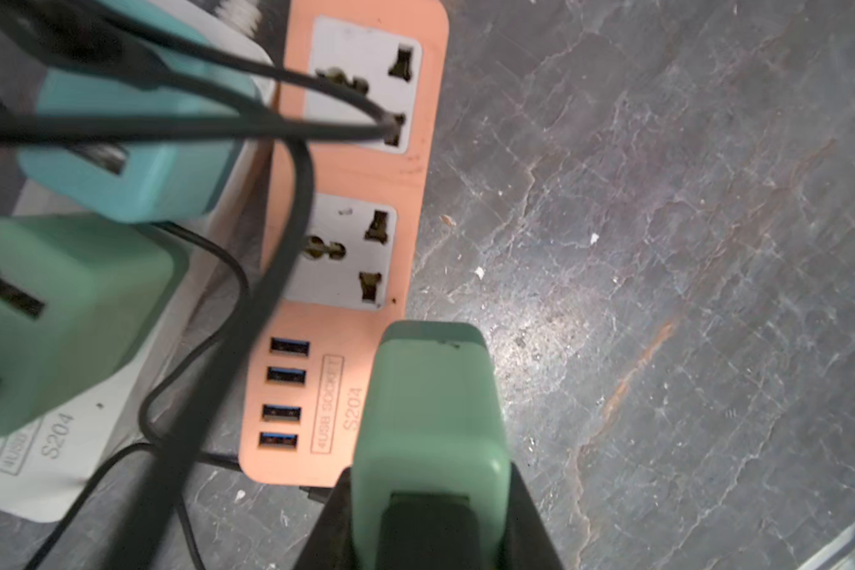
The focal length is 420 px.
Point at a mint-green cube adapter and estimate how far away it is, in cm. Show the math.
Position in the image: (430, 450)
Endpoints: (351, 476), (510, 478)
Size in the image = √((510 − 351)² + (478 − 476)²) = 159 px
Physical size ≈ 2.6 cm
Depth = focal length × physical size ÷ size in the image = 420 × 2.6 ÷ 159 = 6.9 cm
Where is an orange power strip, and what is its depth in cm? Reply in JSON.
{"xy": [367, 32], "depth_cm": 12.9}
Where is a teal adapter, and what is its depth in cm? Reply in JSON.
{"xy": [153, 182], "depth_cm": 8.5}
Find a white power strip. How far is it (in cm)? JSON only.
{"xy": [31, 470], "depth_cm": 13.1}
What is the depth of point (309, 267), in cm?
13.6
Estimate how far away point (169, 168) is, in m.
0.086
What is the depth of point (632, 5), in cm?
17.3
